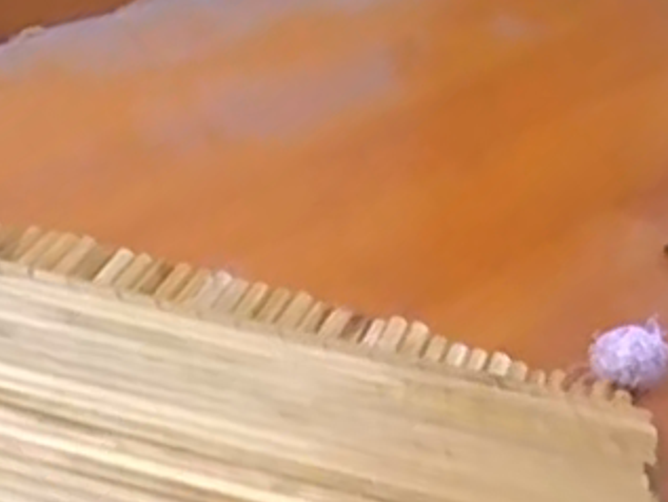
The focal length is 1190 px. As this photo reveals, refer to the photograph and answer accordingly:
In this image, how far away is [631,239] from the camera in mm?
708

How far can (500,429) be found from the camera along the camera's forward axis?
51.3 cm

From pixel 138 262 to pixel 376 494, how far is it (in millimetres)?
192

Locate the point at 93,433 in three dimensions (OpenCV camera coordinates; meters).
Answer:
(-0.099, 0.075, 0.499)

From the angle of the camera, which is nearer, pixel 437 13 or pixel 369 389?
pixel 369 389

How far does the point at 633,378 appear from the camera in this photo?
549 millimetres

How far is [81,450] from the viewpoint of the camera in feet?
1.61

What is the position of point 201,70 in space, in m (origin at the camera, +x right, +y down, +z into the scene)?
(-0.091, -0.125, 0.822)

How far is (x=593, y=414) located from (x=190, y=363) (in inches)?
7.11

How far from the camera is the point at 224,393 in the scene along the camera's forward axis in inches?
20.55

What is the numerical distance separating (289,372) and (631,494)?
15.7cm

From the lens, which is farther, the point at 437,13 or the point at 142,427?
the point at 437,13

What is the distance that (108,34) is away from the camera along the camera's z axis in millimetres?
822

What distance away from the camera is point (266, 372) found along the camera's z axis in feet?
1.75

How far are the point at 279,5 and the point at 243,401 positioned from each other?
1.445 feet

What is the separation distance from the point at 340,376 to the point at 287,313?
0.171 feet

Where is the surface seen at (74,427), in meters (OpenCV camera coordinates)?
(-0.108, 0.073, 0.501)

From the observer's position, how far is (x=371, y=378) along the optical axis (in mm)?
535

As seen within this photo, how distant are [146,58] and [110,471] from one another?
0.40 metres

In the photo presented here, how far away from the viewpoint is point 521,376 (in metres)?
0.55
